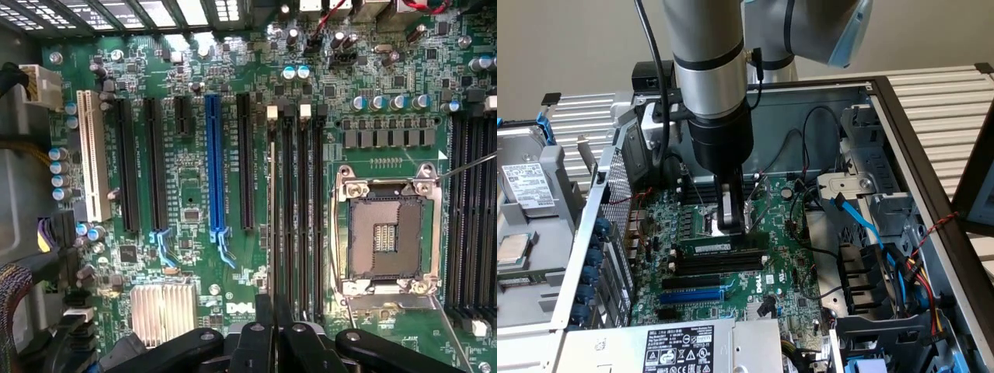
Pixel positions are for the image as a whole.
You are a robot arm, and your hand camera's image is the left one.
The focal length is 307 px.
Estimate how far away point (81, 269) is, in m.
0.22
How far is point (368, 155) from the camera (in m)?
0.21
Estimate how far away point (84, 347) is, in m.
0.22
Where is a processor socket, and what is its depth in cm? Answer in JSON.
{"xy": [386, 235], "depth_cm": 21.4}
